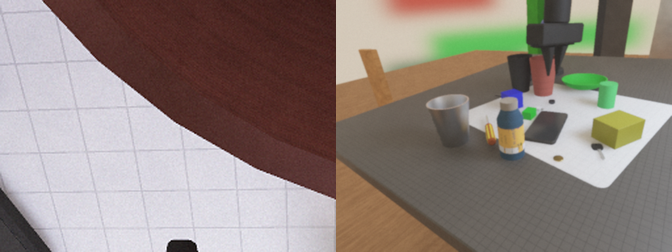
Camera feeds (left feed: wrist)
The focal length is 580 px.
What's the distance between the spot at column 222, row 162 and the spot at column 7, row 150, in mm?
68 mm.

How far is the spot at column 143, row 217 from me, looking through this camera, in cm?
19 cm.

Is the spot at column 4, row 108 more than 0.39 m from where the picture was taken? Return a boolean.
False

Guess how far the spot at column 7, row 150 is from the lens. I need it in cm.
19 cm.

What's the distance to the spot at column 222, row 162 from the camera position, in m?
0.18 m.

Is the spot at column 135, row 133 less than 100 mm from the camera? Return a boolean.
False

